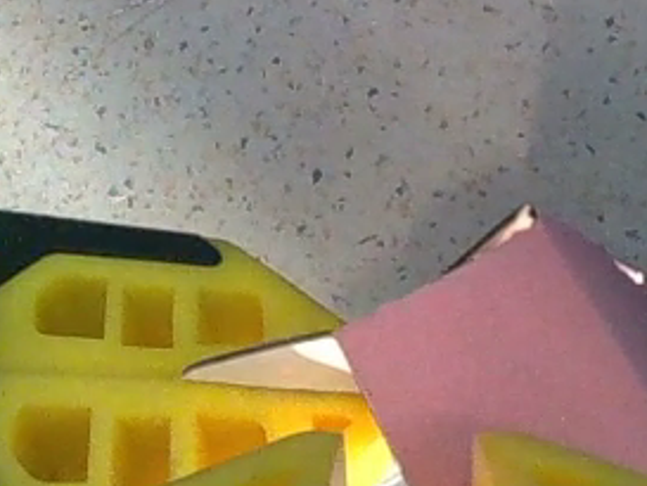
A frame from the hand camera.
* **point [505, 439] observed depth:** 3.5 in
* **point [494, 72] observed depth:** 9.6 in
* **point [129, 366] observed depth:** 5.3 in
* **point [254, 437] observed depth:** 5.3 in
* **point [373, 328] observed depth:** 4.3 in
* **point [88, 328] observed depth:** 5.7 in
